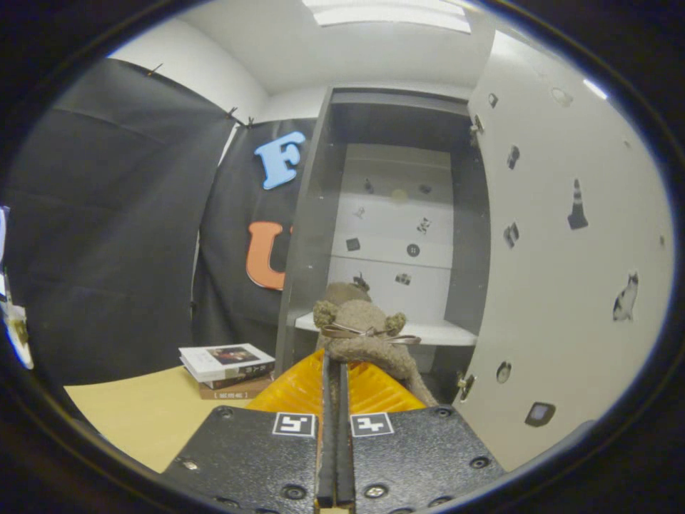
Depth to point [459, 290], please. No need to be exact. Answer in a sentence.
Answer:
The z-distance from the camera to point [459, 290] is 52 centimetres.
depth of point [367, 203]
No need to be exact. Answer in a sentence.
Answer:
Seen from the camera, point [367, 203] lies at a depth of 68 centimetres.
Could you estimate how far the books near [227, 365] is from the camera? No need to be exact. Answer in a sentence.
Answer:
The books near [227, 365] is at a depth of 49 centimetres.
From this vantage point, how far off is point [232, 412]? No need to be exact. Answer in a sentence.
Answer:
Along the camera's viewing axis, point [232, 412] is 6 centimetres out.
